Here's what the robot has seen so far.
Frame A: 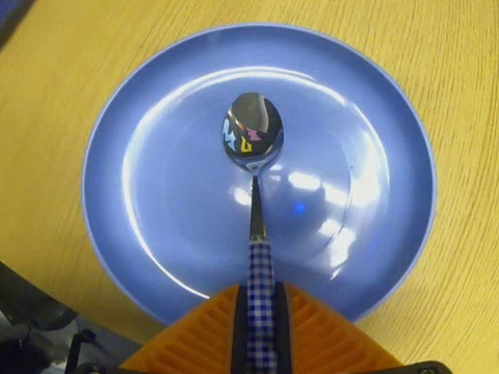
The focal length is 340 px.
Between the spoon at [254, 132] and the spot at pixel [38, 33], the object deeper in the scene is the spot at pixel [38, 33].
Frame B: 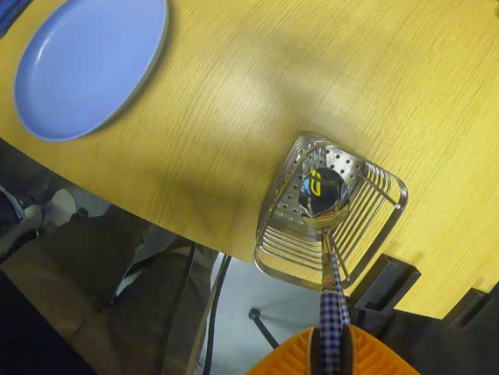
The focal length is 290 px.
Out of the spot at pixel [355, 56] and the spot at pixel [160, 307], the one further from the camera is the spot at pixel [160, 307].
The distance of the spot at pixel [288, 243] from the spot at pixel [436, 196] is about 17.0 cm.
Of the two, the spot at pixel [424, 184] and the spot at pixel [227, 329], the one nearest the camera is the spot at pixel [424, 184].
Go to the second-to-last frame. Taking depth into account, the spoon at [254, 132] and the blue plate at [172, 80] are 6.8 cm apart.
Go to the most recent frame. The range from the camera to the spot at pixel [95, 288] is 46.2 cm.
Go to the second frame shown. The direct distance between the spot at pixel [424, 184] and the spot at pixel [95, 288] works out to 56.8 cm.
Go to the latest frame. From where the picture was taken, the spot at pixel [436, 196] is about 25.7 cm away.
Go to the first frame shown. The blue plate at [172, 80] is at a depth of 20.0 cm.
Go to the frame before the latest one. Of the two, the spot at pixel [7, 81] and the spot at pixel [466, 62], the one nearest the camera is the spot at pixel [466, 62].
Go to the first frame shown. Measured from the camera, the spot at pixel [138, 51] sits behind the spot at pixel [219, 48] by 3.1 cm.
